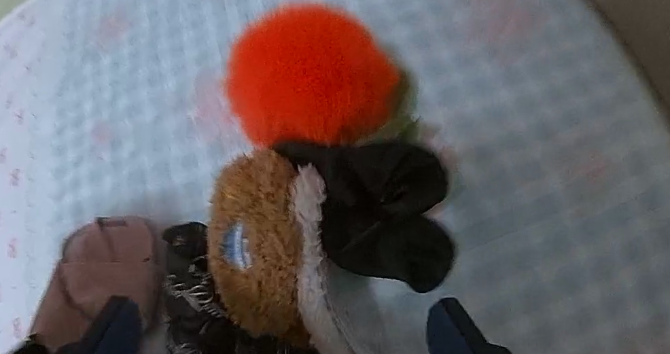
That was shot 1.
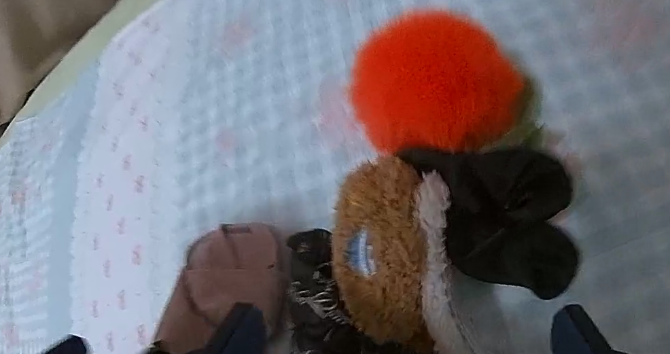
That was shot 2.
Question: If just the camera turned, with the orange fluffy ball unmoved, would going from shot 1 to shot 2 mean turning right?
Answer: no

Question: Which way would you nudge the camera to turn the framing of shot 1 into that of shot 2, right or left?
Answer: left

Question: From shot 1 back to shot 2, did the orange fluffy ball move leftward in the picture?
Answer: no

